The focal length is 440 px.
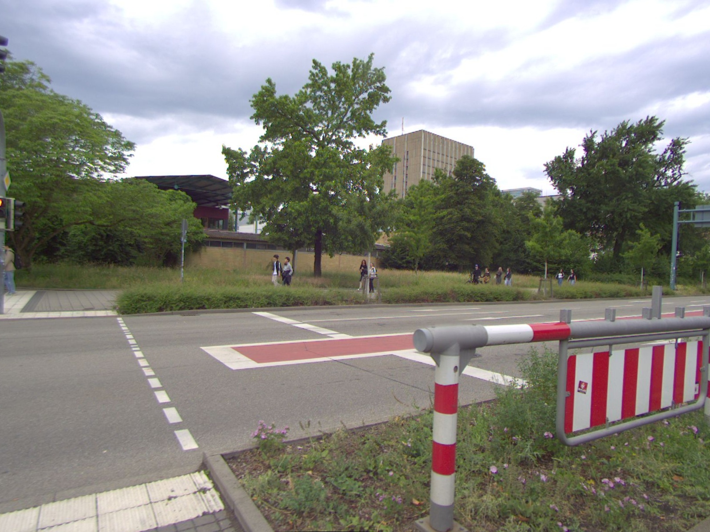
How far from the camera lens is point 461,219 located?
1504 inches

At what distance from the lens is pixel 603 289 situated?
31.1 m

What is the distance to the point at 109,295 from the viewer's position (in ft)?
52.7

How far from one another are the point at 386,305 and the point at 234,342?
10067mm

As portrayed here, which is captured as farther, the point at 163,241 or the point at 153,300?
the point at 163,241

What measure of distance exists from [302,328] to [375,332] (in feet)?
6.04

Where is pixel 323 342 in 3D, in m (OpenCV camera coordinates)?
(-0.67, 1.52, 9.01)

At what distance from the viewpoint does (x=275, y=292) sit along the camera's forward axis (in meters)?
16.0

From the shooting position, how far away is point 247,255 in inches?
1435

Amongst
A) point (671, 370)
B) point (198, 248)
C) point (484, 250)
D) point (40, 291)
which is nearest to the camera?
point (671, 370)

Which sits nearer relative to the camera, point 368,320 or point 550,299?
point 368,320

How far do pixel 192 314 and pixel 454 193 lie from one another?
103 ft

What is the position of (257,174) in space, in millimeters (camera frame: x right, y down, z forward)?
(-6159, -5486, 27115)

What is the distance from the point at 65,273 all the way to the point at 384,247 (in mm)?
32722

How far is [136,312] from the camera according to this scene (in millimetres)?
12995

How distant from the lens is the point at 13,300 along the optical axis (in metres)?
13.8

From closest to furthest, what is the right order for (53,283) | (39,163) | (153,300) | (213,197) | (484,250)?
1. (153,300)
2. (39,163)
3. (53,283)
4. (484,250)
5. (213,197)

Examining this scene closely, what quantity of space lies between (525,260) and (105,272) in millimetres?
44244

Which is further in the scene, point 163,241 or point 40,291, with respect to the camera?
point 163,241

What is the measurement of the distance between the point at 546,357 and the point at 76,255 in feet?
91.9

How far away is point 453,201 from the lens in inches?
1665

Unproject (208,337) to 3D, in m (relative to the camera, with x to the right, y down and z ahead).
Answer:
(-3.15, 1.46, 9.21)

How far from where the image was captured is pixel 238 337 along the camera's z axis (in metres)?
9.38
